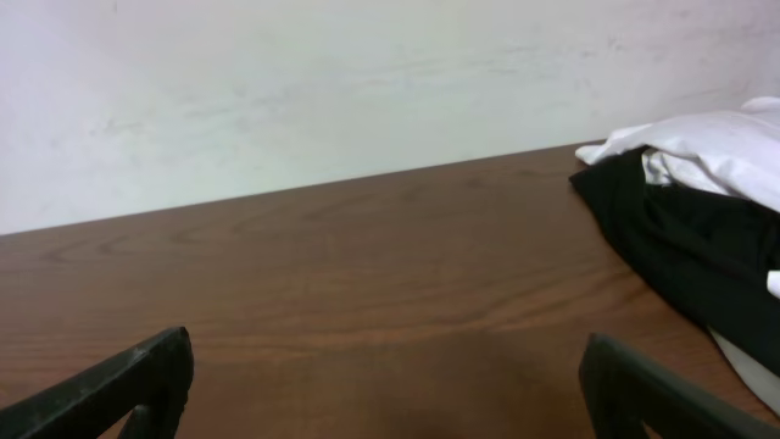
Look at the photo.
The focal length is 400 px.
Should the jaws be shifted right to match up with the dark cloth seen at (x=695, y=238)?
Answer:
Yep.
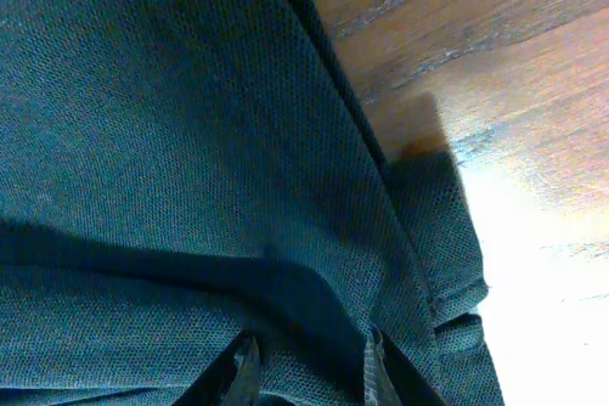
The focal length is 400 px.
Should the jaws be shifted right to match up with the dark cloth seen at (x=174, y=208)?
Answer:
Nope.
